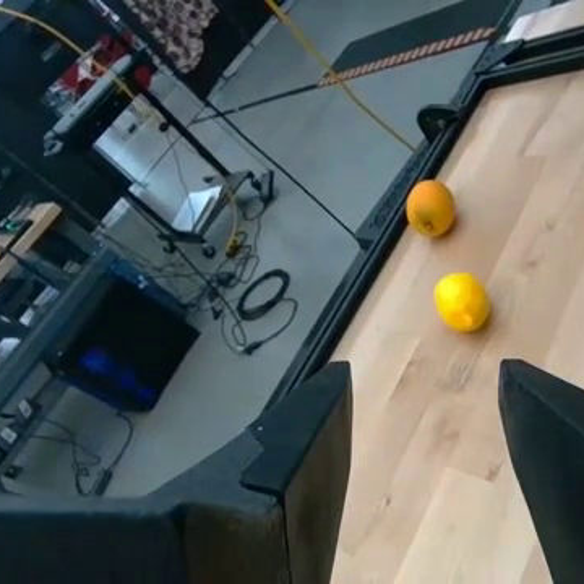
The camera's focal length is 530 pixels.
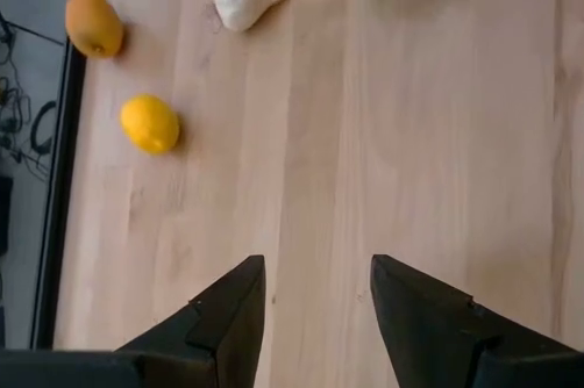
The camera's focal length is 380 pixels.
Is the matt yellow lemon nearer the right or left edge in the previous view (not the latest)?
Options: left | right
right
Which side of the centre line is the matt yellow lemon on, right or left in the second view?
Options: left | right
left
